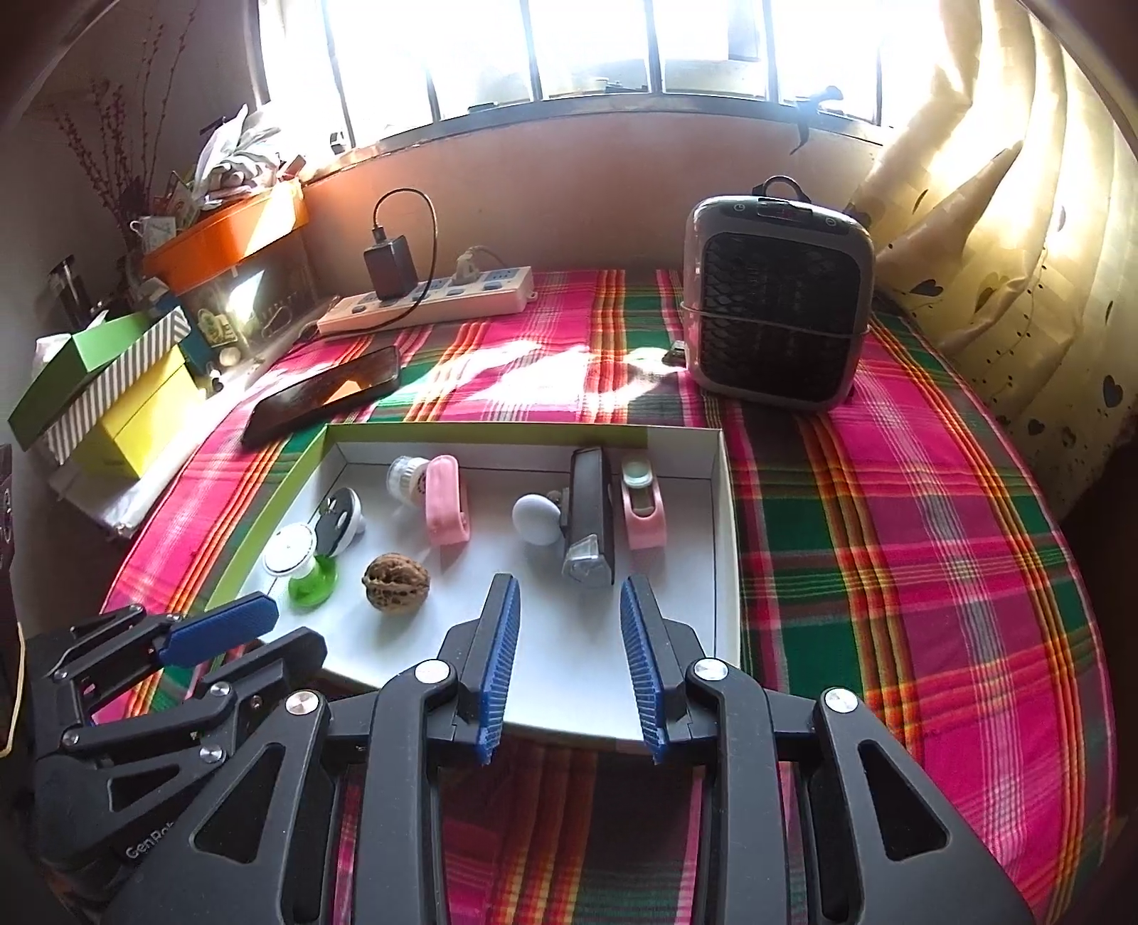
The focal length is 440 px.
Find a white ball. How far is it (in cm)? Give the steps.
Position in the image: (535, 515)
Edge pixels: (537, 494), (537, 545)
Apparent size = 545 - 494 = 51 px
Real size ≈ 2.5 cm
Distance from the camera = focal length * real size / apparent size = 440 * 2.5 / 51 = 21.6 cm
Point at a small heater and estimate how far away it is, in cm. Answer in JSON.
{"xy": [776, 274], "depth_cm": 20.6}
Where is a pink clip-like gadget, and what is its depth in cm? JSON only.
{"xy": [448, 525], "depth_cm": 20.7}
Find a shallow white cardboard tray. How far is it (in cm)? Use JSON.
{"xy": [570, 685], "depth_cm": 16.4}
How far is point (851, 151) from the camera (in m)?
0.319
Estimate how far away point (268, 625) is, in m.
0.148
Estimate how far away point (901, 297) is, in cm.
38.6
